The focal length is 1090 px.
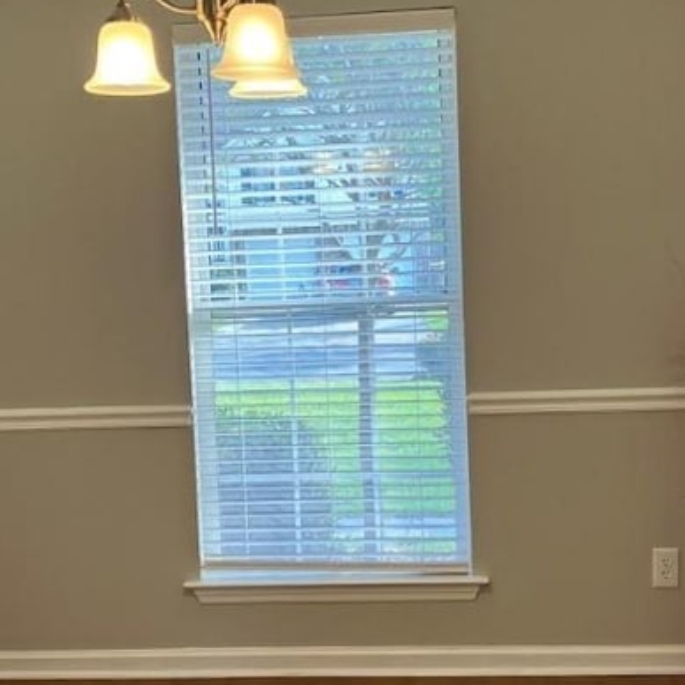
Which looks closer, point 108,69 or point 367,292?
point 108,69

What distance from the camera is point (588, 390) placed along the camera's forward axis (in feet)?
10.9

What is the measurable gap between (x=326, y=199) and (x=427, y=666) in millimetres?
1492

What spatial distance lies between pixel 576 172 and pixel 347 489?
1198mm

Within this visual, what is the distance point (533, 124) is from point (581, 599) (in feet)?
4.81

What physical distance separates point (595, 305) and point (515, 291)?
9.6 inches

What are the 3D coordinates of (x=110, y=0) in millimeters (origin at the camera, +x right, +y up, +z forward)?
(-706, 1040, 3322)

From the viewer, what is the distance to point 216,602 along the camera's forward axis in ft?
11.5

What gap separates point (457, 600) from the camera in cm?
342

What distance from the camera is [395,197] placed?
3.33m

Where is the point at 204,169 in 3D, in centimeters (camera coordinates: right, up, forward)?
(-43, 54, 337)

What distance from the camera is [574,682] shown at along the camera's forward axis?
3.35m

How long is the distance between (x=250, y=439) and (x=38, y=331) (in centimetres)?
75

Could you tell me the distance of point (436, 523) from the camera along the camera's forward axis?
3.42 meters

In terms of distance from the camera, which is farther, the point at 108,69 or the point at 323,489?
the point at 323,489

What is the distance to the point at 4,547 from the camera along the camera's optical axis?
3.55 meters

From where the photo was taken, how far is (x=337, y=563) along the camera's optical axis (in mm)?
3461

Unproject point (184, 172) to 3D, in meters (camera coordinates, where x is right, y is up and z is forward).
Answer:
(-0.49, 0.53, 3.38)

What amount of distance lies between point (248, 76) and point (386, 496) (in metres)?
1.86

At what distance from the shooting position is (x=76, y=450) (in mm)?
3502
